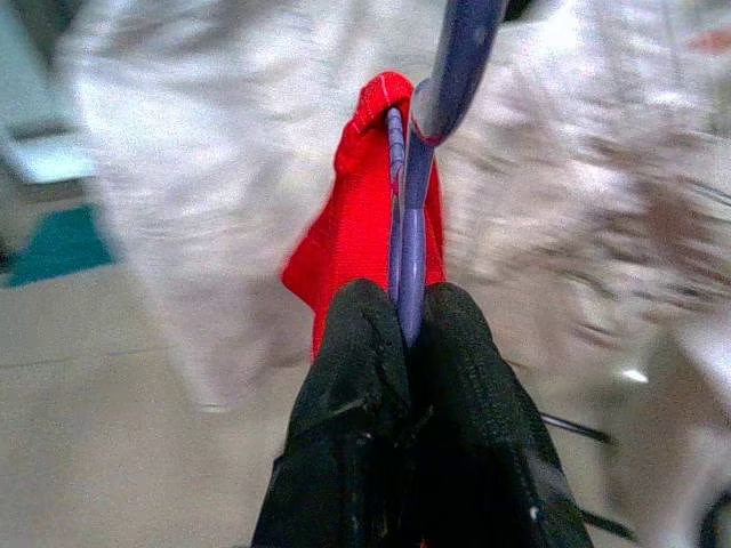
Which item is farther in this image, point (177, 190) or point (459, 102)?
point (177, 190)

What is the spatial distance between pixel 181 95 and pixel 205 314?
0.186 metres

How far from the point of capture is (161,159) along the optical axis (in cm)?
35.7

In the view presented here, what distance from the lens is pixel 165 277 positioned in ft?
1.236

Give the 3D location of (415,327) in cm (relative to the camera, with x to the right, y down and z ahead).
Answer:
(1.0, 1.0, 8.2)

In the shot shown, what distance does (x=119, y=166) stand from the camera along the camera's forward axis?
33.7cm

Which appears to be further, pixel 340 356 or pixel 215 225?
pixel 215 225

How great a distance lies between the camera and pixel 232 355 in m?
0.457

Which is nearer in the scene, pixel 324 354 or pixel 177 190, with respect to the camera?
pixel 324 354

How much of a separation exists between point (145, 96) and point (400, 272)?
13.42 inches

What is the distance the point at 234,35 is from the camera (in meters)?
0.379

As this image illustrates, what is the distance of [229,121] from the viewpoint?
390 millimetres

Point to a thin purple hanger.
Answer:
(408, 217)

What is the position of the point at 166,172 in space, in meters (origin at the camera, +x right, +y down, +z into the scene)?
(-0.151, -0.075, 0.359)

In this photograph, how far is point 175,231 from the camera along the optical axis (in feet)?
1.209

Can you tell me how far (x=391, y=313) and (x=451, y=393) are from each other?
0.73 inches

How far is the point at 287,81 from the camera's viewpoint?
414 mm

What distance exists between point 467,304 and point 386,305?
0.59 inches
